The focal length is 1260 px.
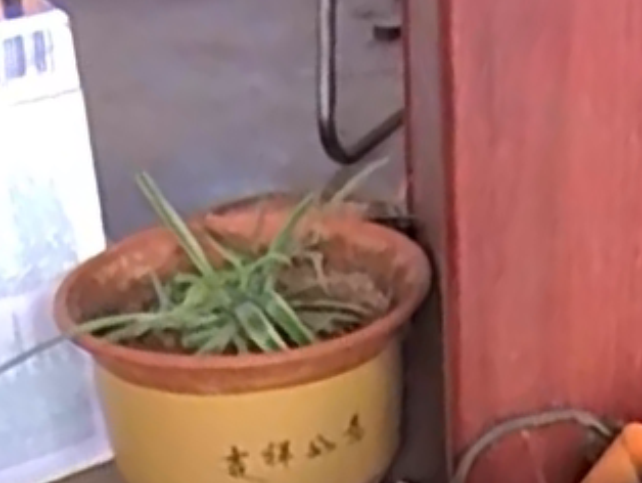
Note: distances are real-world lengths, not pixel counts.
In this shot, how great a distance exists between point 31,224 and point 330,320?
24.4 cm

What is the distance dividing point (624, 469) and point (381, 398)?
0.327 m

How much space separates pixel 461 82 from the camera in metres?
0.626

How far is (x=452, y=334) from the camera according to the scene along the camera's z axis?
27.16 inches

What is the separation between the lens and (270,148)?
1.832 m

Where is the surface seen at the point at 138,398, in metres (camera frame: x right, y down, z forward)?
(-0.130, 0.111, 0.902)

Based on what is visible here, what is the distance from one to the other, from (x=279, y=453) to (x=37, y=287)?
0.251m

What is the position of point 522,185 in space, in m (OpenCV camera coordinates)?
(0.106, -0.030, 0.661)

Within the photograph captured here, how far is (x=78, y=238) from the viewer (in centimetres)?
102.5

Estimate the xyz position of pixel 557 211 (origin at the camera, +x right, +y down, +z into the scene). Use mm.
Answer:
(129, -16, 682)

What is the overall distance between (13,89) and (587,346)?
48.1 centimetres

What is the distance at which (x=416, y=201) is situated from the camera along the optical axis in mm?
1129

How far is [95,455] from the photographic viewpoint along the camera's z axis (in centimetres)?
109.0

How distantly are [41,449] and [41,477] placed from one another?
29 mm

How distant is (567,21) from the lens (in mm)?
621

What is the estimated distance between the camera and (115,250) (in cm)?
104.4

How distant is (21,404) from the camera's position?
101.9 cm

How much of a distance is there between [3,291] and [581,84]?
0.531 metres
